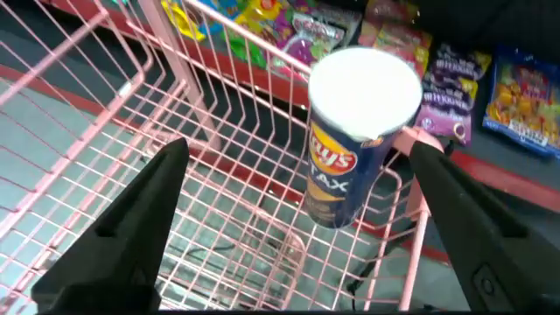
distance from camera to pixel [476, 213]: 3.3 inches
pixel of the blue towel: can't see any blue towel
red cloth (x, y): not in the image
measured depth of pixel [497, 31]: 23.6 inches
